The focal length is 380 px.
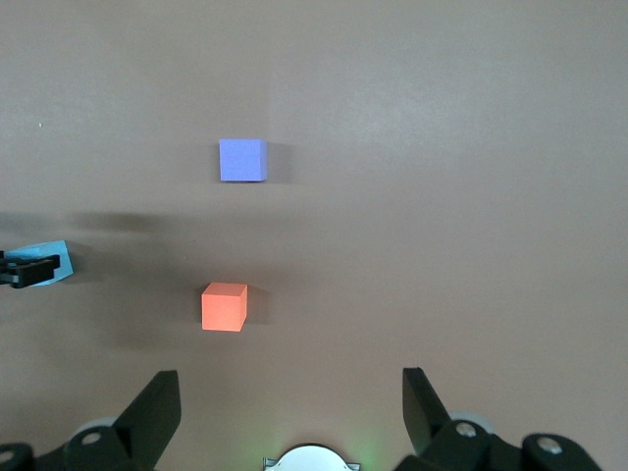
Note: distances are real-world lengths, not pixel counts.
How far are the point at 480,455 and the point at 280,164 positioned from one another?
21.93 inches

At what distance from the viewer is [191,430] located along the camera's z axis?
724 millimetres

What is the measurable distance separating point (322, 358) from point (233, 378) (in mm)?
170

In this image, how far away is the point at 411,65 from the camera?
1.893ft

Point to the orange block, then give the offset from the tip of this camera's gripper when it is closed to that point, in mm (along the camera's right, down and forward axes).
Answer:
(223, 306), offset (-137, 51, 439)

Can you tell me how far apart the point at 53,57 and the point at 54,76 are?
0.090 ft

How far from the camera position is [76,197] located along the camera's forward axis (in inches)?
25.05

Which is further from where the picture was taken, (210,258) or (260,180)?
(210,258)

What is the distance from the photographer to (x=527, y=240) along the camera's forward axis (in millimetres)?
628

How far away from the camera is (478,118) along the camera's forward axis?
590mm

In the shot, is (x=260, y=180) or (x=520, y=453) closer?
(x=520, y=453)

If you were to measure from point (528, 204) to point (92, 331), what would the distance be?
2.590ft

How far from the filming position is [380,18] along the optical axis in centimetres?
56.5

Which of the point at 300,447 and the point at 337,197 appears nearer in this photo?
the point at 337,197

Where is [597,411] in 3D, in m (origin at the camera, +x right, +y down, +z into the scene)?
(0.514, 0.320, 0.689)

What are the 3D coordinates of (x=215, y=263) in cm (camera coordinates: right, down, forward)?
(-17.4, 4.5, 65.3)

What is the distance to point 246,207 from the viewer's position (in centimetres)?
63.1

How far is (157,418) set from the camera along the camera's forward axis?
0.422ft
